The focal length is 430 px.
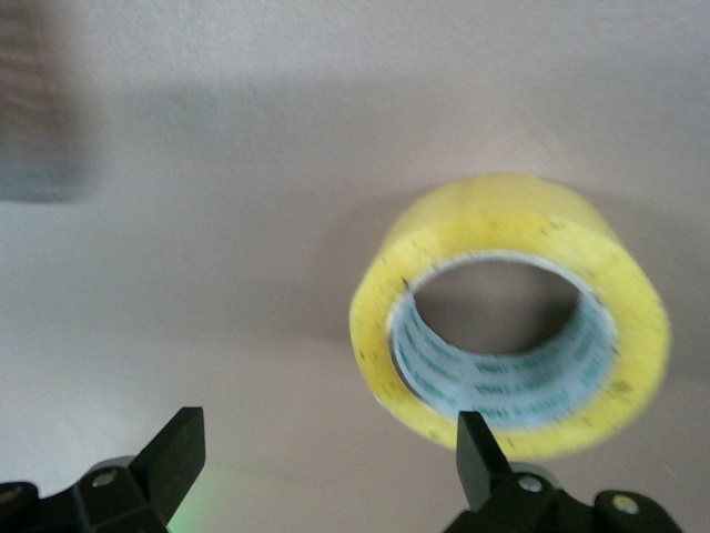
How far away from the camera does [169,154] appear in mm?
210

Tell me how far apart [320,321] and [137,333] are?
13.1 cm

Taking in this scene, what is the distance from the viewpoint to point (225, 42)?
0.585ft

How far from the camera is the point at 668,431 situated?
0.653 ft

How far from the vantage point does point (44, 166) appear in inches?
9.16

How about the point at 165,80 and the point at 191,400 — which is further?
the point at 191,400

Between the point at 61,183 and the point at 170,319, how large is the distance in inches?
3.75

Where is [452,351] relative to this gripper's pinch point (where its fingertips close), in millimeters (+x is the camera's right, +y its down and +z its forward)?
(55, -24, 43)

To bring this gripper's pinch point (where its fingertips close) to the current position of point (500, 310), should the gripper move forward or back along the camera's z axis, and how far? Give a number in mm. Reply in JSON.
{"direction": "forward", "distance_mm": 32}

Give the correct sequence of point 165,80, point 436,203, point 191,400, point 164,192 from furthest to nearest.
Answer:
point 191,400 > point 164,192 > point 165,80 > point 436,203

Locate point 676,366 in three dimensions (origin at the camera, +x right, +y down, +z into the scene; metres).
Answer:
(0.138, 0.041, 0.185)

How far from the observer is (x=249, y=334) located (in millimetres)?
247

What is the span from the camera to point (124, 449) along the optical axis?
33.9 centimetres

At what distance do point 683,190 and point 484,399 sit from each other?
10.9cm

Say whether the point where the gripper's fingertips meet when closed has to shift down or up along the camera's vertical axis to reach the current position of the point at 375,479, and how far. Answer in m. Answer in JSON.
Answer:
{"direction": "down", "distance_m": 0.069}

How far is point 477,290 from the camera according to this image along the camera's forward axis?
195mm

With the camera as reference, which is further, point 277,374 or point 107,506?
point 277,374

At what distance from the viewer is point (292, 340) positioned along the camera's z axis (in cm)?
23.9

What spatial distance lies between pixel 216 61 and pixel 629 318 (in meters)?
0.19

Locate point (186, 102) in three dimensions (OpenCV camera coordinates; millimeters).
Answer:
(-78, -77, 195)

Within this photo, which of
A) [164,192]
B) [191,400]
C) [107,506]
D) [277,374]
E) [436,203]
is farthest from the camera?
[191,400]

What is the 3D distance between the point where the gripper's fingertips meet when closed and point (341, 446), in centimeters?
11.2

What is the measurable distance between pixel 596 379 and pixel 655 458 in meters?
0.10

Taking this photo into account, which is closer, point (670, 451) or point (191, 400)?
point (670, 451)

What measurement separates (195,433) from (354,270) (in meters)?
0.10

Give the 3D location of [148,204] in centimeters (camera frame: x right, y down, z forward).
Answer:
(-11.1, -3.5, 22.6)

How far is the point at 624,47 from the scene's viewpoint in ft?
0.47
